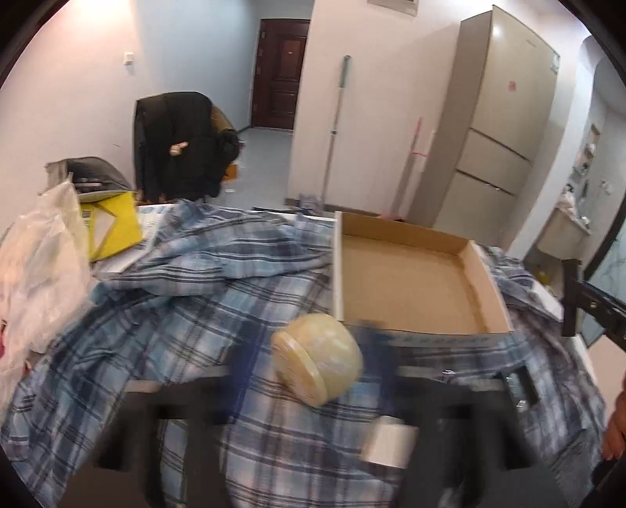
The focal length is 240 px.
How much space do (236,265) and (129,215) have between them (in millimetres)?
214

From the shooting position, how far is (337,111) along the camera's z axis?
1.330m

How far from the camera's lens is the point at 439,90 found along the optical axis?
3.623ft

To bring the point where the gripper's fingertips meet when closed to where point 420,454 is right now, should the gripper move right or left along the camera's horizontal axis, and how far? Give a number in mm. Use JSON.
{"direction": "right", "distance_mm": 27}

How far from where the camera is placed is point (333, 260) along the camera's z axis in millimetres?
277

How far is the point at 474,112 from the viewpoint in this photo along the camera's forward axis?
813 millimetres

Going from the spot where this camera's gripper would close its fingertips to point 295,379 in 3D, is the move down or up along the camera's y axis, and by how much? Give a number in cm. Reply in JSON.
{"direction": "down", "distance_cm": 4.9}

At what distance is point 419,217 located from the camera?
59.47 inches

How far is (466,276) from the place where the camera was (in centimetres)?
34.2

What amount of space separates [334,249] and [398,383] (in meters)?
0.215

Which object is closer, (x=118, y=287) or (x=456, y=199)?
(x=118, y=287)

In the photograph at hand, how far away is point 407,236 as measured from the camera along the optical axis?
35.5 cm

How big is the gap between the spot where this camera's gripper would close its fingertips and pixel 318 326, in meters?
0.031

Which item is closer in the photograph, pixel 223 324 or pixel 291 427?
pixel 291 427

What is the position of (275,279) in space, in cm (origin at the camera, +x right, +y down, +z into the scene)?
(-4.6, 1.9, 29.3)

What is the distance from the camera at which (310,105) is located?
4.341ft

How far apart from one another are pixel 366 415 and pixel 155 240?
0.331 metres

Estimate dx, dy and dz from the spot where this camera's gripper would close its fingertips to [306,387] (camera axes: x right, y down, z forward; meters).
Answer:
(-0.004, 0.050, 0.020)

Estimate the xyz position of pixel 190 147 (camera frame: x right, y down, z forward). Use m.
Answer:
(-0.663, -0.629, 1.072)

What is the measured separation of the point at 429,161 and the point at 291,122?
3.031 m

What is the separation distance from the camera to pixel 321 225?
379 millimetres

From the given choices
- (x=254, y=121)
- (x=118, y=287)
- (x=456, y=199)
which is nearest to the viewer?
(x=118, y=287)

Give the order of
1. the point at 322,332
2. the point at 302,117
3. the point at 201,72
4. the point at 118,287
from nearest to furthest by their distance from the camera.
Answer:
the point at 322,332 < the point at 118,287 < the point at 302,117 < the point at 201,72

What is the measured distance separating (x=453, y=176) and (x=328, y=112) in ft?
2.871

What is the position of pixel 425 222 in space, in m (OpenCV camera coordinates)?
(0.723, -0.263, 1.408)

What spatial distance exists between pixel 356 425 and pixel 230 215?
32.6 cm

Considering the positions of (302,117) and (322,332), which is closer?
(322,332)
